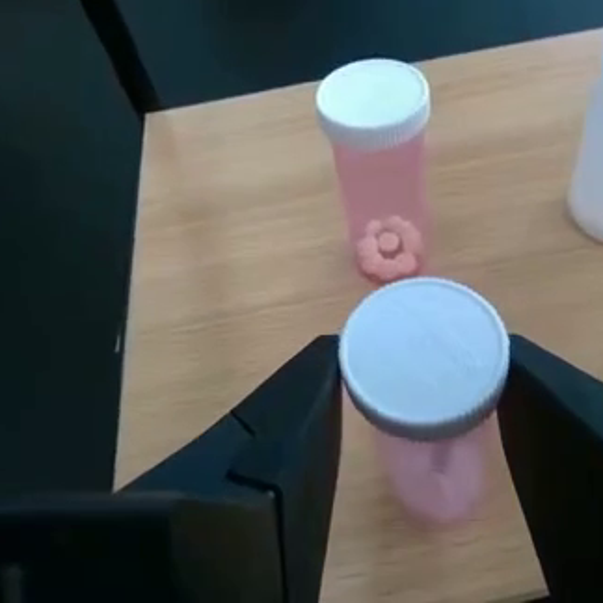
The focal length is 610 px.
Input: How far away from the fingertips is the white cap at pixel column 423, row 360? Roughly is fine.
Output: ~2 centimetres
